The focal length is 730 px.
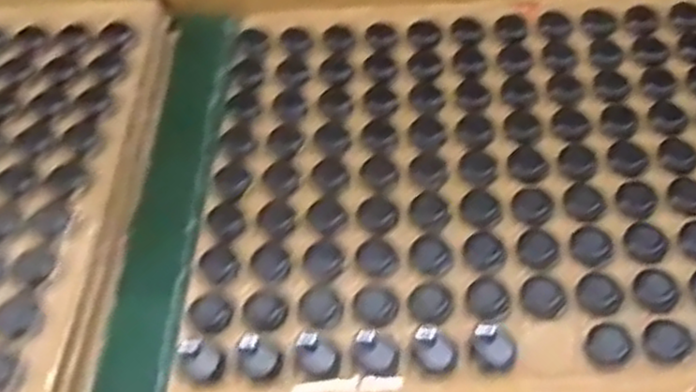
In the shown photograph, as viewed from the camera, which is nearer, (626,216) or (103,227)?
(626,216)

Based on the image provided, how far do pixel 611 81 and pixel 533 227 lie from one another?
15.1 centimetres

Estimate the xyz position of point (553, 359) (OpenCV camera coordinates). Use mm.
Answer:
(131, 105, 453)

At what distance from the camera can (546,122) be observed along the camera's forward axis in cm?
55.5

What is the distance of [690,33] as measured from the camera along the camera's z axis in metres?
0.577

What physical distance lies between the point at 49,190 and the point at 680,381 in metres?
0.451

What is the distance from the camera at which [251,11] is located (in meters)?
0.676

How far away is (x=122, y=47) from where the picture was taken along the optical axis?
0.625m

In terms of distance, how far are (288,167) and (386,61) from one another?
13.0 centimetres

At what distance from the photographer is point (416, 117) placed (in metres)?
0.576

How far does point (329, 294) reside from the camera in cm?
49.8

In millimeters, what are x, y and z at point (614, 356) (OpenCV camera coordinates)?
(167, 101, 441)

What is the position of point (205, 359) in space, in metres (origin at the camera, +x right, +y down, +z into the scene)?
(-0.088, 0.103, 0.472)

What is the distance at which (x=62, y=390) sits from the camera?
47.7cm

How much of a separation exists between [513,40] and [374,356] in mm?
301

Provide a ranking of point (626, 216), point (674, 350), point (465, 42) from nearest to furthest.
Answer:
point (674, 350) < point (626, 216) < point (465, 42)

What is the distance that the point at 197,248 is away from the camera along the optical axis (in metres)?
0.543

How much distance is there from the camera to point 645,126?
0.533 m

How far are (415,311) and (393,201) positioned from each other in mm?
90

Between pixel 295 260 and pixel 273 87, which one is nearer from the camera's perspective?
pixel 295 260

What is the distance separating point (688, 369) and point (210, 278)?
32.5 centimetres

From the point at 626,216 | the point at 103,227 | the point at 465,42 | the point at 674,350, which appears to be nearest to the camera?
the point at 674,350

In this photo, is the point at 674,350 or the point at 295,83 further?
the point at 295,83
